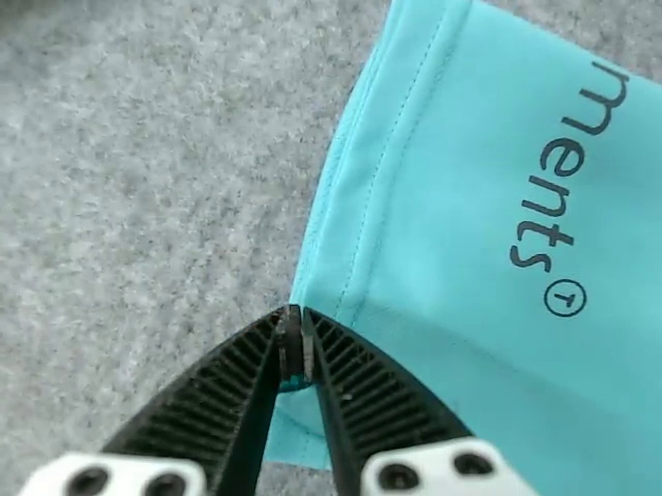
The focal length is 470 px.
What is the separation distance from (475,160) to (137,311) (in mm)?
113

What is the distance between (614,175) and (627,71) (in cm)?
3.1

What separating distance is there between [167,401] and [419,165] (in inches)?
3.70

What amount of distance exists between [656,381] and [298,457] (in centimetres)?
10.7

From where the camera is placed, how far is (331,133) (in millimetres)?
151

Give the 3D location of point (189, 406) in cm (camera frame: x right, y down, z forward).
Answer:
(-2.5, 3.1, 9.0)

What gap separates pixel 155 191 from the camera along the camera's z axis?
0.491ft

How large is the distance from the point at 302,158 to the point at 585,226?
88 mm

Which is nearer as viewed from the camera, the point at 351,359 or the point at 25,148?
the point at 351,359

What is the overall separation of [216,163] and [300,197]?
0.095ft

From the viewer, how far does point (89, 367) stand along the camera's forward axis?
146mm

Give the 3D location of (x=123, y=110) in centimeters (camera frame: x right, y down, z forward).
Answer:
(-6.2, -4.2, 15.1)

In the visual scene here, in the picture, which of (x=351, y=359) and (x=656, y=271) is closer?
(x=351, y=359)

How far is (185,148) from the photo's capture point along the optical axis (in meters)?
0.15

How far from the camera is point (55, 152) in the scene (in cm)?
15.0

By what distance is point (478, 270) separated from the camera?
139mm

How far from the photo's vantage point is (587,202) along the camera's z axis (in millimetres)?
142

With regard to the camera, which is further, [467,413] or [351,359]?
[467,413]

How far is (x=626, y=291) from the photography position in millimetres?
140

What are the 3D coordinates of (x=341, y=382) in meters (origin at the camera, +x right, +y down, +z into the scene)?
(0.005, 0.029, 0.097)

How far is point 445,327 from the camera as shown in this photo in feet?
0.45
